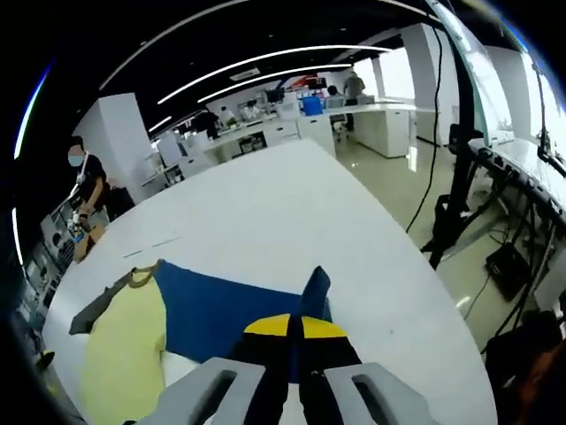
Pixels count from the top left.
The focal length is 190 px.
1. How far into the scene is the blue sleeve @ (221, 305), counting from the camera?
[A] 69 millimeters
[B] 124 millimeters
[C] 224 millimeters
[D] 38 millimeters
[C] 224 millimeters
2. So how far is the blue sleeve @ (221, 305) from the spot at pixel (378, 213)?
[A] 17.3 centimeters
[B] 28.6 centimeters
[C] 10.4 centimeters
[B] 28.6 centimeters
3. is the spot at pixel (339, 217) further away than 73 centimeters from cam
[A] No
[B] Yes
[A] No
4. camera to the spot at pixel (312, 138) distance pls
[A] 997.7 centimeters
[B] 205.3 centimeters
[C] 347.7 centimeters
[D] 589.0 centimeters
[B] 205.3 centimeters
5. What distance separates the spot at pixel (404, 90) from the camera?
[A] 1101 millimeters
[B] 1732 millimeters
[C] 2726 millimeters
[C] 2726 millimeters
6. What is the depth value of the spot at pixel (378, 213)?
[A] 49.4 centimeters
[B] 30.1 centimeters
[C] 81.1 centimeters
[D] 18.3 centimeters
[B] 30.1 centimeters
